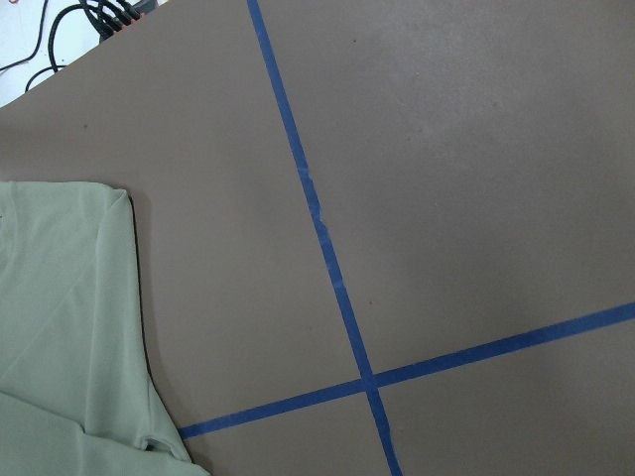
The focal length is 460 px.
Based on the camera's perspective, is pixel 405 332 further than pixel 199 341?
No

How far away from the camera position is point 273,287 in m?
0.39

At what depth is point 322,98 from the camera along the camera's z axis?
0.39 metres

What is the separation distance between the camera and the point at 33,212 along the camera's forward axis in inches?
19.52

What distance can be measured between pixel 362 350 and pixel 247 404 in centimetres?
11.1

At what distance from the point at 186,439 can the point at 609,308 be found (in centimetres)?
34.9

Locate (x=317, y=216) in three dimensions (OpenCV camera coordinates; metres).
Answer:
(-0.001, -0.016, 0.379)

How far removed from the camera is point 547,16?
1.085 ft

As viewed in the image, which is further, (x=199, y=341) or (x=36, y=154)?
(x=36, y=154)

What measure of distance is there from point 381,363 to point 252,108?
0.24 m

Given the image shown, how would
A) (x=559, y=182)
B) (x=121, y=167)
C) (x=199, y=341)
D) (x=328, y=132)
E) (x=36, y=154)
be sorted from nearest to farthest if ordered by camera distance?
1. (x=559, y=182)
2. (x=328, y=132)
3. (x=199, y=341)
4. (x=121, y=167)
5. (x=36, y=154)

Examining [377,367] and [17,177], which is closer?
[377,367]

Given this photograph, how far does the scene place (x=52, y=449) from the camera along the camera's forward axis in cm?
45.0

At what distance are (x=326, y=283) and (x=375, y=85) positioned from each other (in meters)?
0.17

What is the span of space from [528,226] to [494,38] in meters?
0.14

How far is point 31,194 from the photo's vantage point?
0.50 metres

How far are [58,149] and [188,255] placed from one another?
20.8 cm

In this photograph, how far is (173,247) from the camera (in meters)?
0.43

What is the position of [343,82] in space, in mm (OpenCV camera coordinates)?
(21, -128, 382)

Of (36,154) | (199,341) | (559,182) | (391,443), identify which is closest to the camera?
(559,182)

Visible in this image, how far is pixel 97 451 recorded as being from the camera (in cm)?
42.5

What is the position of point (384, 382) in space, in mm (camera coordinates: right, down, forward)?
(50, 110, 346)

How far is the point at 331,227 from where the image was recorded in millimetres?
373
